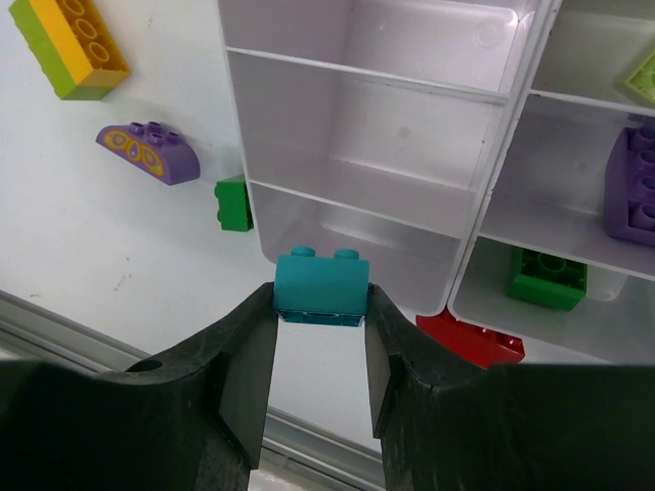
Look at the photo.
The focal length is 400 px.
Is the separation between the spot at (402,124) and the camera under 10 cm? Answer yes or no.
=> no
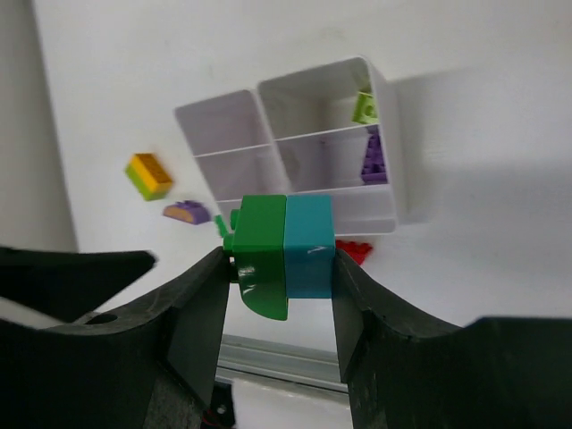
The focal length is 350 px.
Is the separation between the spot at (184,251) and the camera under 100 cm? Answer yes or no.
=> yes
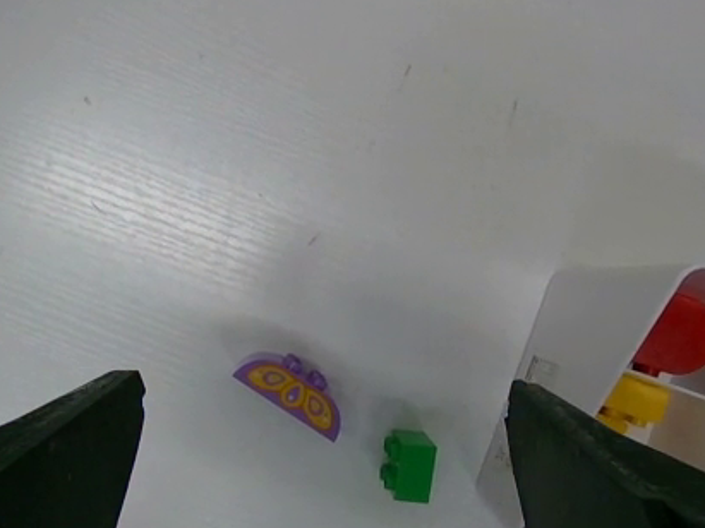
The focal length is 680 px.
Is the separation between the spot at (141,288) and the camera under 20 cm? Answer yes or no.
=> no
